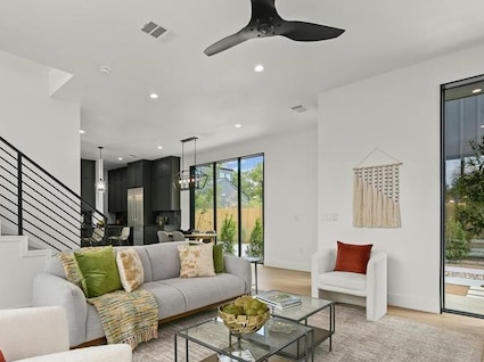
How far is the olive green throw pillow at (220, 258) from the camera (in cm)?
396.1
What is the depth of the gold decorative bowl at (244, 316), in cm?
191.2
